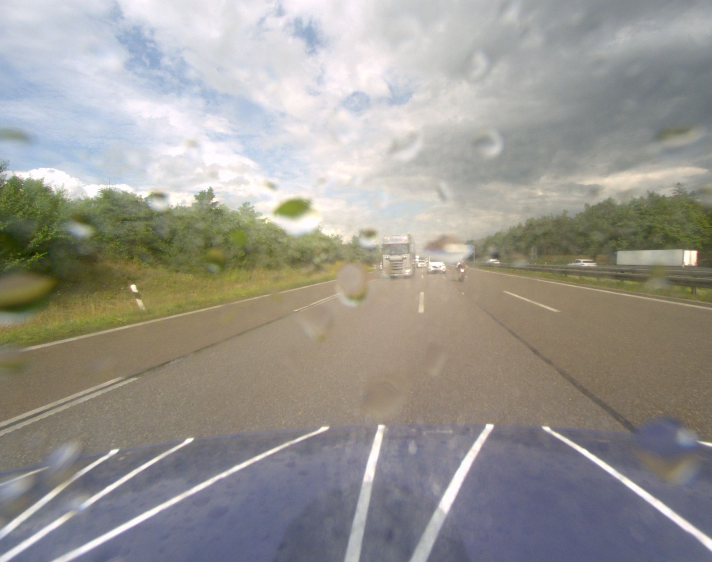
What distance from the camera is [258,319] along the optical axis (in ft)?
32.9

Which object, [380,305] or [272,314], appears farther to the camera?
[380,305]

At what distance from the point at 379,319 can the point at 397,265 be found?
60.9 ft

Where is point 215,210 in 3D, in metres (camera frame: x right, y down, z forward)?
(-11.66, -5.95, 27.73)

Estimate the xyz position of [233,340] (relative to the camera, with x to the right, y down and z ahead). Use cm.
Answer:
(-263, 129, 732)

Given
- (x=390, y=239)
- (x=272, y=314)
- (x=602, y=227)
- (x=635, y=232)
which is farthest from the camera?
(x=602, y=227)

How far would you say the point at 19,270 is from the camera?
12.4 metres

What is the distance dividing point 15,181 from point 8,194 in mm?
2204

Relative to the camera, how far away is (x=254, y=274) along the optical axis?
28859 millimetres

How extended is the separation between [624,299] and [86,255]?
2464cm

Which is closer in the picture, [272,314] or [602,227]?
[272,314]

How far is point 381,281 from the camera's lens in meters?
25.4

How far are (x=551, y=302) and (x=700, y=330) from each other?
191 inches

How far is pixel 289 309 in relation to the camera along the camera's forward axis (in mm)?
11818

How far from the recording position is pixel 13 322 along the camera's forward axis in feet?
37.6

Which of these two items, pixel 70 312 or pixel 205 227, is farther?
pixel 205 227

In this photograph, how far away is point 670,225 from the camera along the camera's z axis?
57369 mm

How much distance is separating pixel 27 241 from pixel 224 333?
12294 mm

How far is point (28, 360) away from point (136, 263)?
14954 millimetres

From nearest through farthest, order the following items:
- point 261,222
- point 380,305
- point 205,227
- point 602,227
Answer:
point 380,305 → point 205,227 → point 261,222 → point 602,227

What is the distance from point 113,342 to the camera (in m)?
7.66

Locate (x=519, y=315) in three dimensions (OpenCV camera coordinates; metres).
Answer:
(4.68, 0.98, 8.81)

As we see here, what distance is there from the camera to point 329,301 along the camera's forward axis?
13.1 metres
